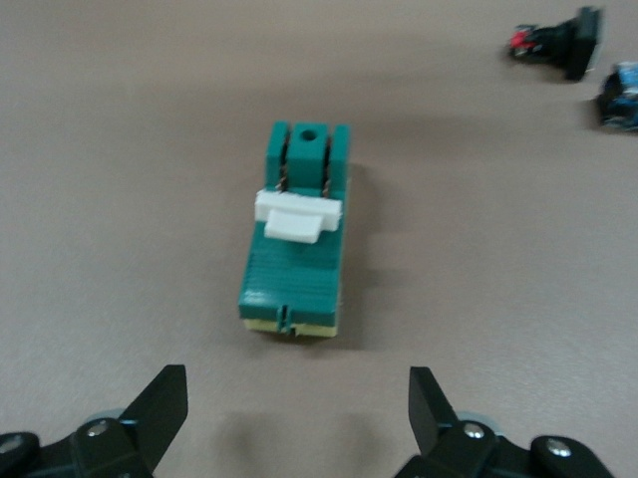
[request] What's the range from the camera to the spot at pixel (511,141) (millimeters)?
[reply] 265 millimeters
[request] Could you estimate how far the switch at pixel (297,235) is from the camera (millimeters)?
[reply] 164 millimeters
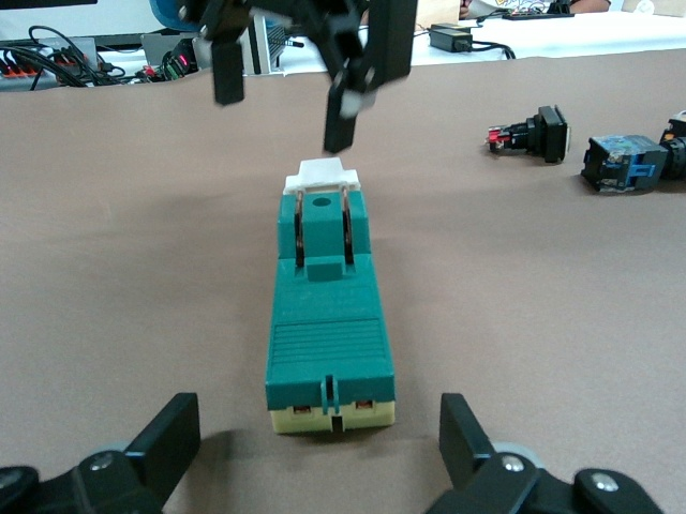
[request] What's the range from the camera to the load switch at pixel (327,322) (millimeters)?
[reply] 154 millimeters
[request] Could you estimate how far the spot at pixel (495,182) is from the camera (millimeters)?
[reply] 317 millimeters
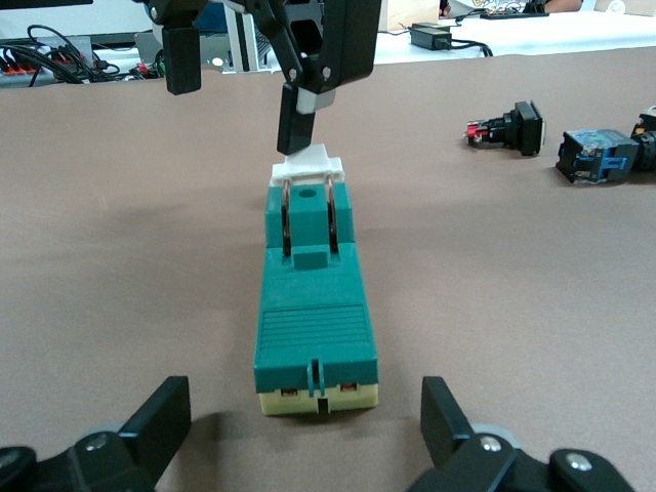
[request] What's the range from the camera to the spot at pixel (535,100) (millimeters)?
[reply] 476 millimeters
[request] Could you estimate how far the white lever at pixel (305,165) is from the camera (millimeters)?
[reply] 217 millimeters
